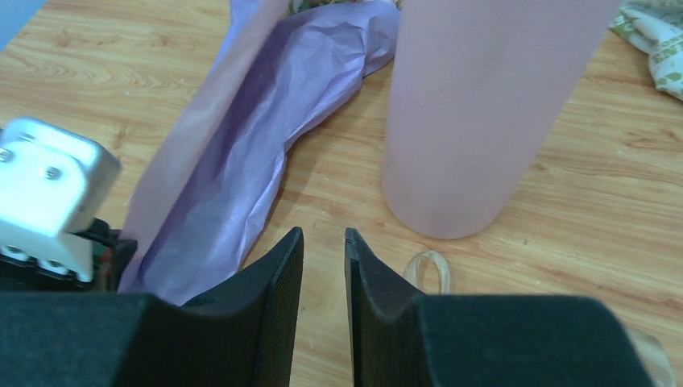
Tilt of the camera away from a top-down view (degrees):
25
